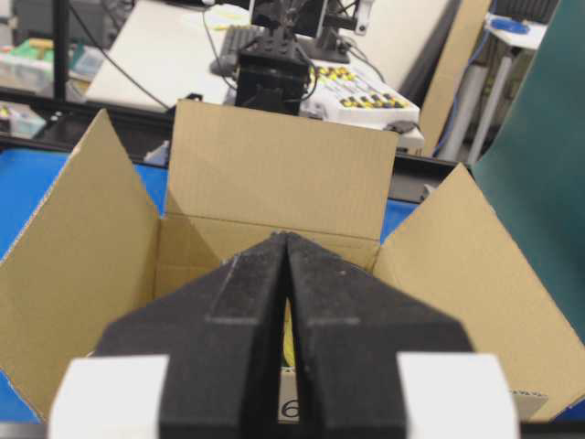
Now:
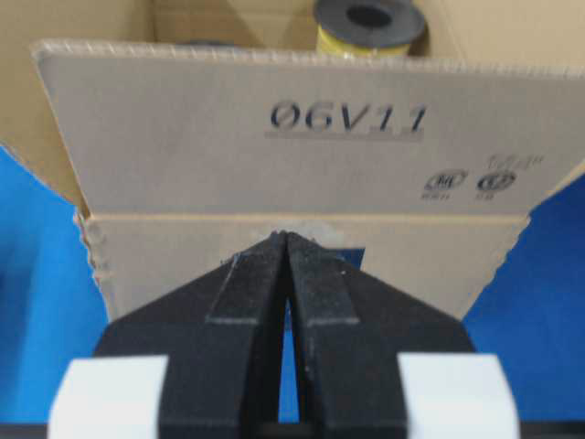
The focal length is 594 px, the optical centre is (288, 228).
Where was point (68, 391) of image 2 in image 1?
on the gripper
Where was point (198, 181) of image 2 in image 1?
out of view
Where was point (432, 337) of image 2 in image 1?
on the gripper
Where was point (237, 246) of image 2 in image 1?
out of view
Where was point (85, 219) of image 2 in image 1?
out of view
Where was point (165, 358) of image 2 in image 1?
on the gripper
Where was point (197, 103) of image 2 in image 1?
hidden
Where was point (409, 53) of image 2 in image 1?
hidden
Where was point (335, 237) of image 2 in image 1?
out of view
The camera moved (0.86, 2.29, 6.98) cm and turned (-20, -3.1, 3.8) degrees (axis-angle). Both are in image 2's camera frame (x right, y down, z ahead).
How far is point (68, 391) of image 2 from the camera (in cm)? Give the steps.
Match in image 1: it moves with the camera, so can't triangulate
Depth ≈ 7.9 cm
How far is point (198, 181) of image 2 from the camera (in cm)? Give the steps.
Match in image 1: out of view, so can't triangulate
Depth ≈ 20.0 cm
